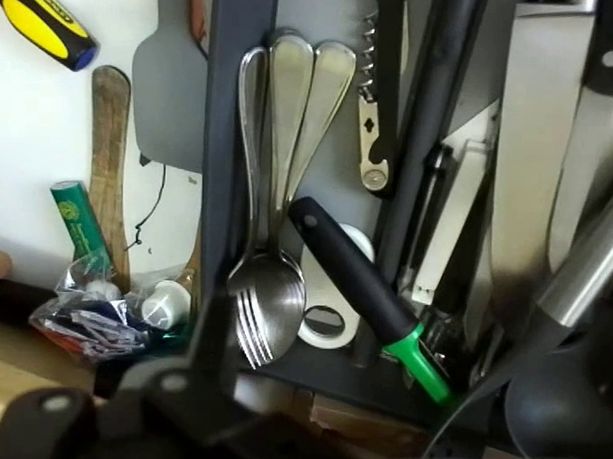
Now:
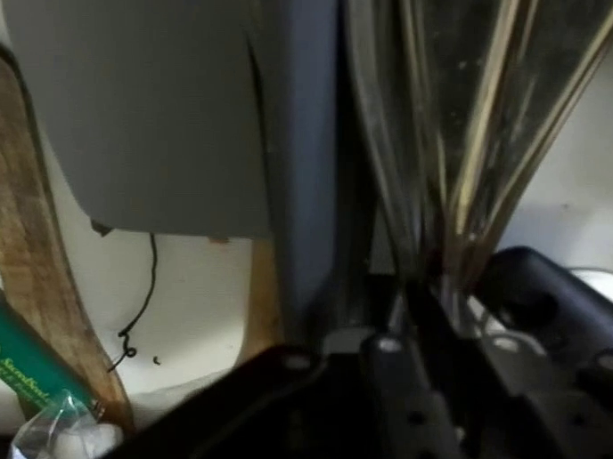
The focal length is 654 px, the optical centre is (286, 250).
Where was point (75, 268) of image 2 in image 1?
[125, 184]
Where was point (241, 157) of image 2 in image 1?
[204, 135]
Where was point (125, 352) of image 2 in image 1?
[135, 241]
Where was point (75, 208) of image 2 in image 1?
[135, 149]
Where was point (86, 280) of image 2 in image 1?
[128, 193]
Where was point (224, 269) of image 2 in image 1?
[191, 197]
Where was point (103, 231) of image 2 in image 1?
[144, 163]
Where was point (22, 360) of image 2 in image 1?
[86, 227]
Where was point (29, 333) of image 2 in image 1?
[93, 215]
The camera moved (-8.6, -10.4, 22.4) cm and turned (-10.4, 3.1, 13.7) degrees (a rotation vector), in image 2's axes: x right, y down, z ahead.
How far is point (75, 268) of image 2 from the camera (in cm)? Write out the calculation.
Match in image 1: (125, 184)
Lens distortion: small
Corrected for the turn = (125, 184) rotated by (10.4, -3.1, -13.7) degrees = (55, 107)
Shift in y = 107 - 268 = -161 px
Pixels from centre = 107 - 250 = -143 px
Depth = (focal length * move down - pixels from centre * move ahead) / shift = (654 * (-10.4) - (-143) * 22.4) / (-161) = (-6801.6 - (-3203.2)) / (-161) = -3598.4 / (-161) = 22.4 cm
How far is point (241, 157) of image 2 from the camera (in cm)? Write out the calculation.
Match in image 1: (204, 135)
Lens distortion: small
Corrected for the turn = (204, 135) rotated by (10.4, -3.1, -13.7) degrees = (122, 36)
Shift in y = 36 - 157 = -121 px
Pixels from centre = 36 - 250 = -214 px
Depth = (focal length * move down - pixels from centre * move ahead) / shift = (654 * (-10.4) - (-214) * 22.4) / (-121) = (-6801.6 - (-4793.6)) / (-121) = -2008 / (-121) = 16.6 cm
